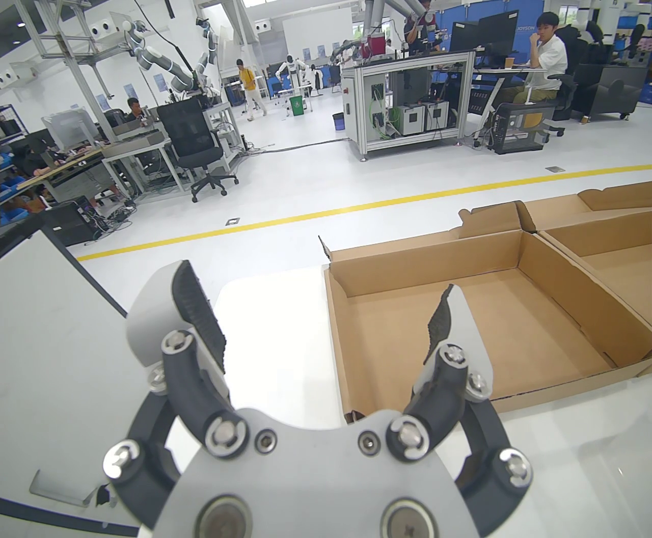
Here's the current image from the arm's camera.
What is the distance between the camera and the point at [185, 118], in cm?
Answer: around 276.0 cm
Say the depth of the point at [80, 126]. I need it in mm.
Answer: around 3387 mm
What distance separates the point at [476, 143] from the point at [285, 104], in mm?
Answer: around 4924 mm
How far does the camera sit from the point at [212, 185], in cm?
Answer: around 304.5 cm
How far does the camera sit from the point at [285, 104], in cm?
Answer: around 591.9 cm
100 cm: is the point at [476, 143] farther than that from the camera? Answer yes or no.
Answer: yes
